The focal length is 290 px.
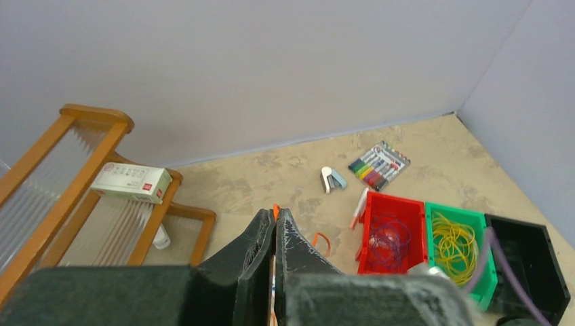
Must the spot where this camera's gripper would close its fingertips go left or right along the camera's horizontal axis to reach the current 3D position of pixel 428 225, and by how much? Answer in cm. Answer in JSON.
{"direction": "right", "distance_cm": 28.0}

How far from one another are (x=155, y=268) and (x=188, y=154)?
0.74 metres

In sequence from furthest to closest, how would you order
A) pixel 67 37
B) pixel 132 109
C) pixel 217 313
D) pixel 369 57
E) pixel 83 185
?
pixel 369 57 → pixel 132 109 → pixel 67 37 → pixel 83 185 → pixel 217 313

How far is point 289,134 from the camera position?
0.78 meters

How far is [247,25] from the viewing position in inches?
20.47

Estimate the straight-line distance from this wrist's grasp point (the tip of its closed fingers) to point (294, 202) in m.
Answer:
0.55

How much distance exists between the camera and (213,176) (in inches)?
28.65

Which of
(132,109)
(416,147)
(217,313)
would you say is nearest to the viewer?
(217,313)

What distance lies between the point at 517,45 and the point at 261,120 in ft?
2.14

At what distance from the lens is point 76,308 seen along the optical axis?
3.0cm

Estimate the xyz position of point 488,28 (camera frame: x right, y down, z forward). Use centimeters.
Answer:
(46.3, -32.3, 67.9)

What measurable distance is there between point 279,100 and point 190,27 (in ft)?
0.81

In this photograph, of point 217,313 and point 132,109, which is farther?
point 132,109

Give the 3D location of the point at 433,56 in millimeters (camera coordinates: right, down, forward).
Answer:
(344, -265, 701)

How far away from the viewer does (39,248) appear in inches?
12.45

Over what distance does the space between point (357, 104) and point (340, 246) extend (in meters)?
0.36

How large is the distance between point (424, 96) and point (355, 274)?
0.53 m

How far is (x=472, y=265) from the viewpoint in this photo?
55.2cm

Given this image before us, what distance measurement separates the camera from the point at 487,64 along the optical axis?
0.78 meters

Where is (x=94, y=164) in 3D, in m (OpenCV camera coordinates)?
(-0.260, -0.001, 0.381)

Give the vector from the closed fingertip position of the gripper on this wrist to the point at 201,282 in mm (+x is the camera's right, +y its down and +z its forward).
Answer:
(-4, -10, -112)

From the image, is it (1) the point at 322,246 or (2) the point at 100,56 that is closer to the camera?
(2) the point at 100,56

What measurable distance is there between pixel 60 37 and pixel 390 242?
0.70 m

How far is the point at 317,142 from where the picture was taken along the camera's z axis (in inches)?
31.64

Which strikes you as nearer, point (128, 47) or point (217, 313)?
point (217, 313)

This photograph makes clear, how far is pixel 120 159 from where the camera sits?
0.51 metres

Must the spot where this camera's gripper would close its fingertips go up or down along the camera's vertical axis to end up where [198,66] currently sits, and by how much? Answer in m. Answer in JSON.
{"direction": "up", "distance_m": 0.214}
